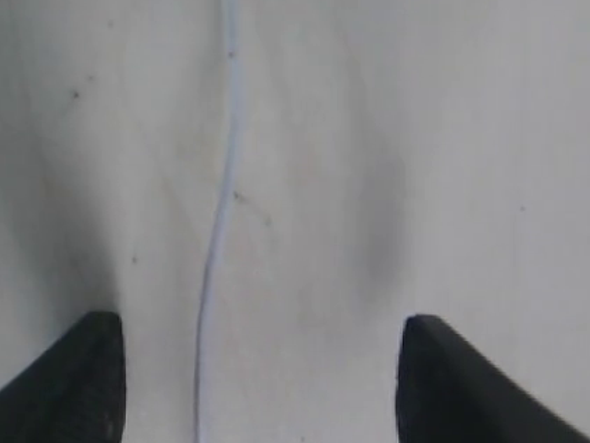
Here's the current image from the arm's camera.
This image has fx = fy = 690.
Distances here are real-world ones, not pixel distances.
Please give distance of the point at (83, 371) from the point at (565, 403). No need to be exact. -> 4 inches
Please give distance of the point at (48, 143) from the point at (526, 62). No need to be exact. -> 3 inches
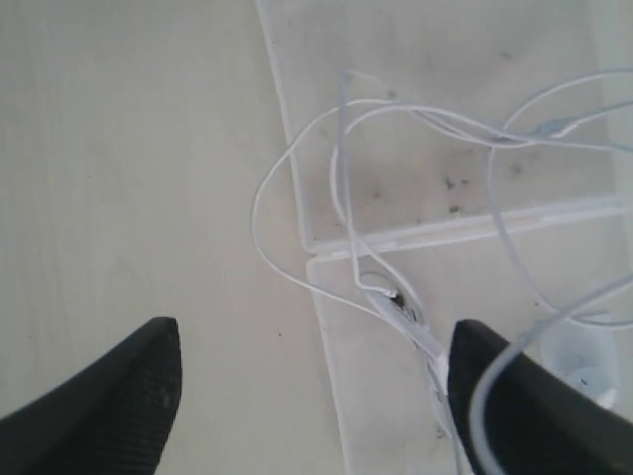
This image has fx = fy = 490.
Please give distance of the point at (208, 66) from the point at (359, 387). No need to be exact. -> 5 inches
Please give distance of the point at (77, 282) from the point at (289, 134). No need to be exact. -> 4 inches
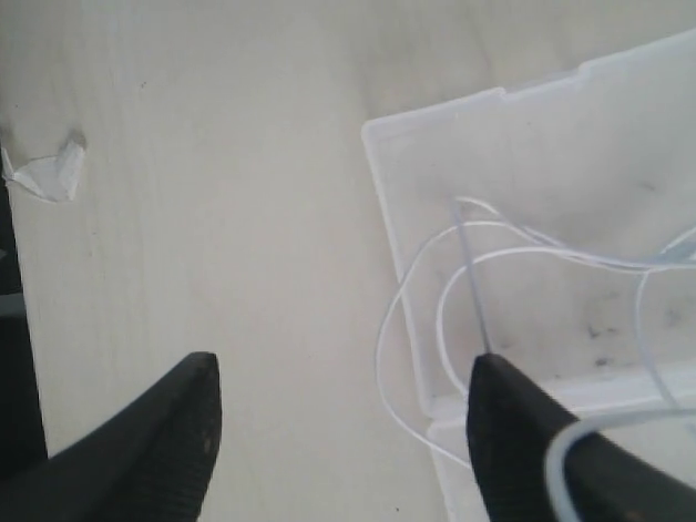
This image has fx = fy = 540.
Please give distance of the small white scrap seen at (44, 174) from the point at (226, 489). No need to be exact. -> 6 inches
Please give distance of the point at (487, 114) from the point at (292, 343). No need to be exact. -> 4 inches
